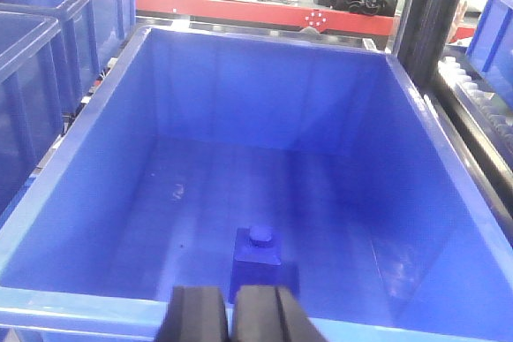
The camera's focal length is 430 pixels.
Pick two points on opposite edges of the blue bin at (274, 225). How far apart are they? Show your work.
Actual size ~ 36.1 cm
Endpoints: (7, 221), (499, 229)
Size in pixels = sqrt((499 - 7)**2 + (229 - 221)**2) = 492 px
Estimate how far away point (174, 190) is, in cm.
59.3
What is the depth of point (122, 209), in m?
0.516
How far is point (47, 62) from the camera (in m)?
0.587
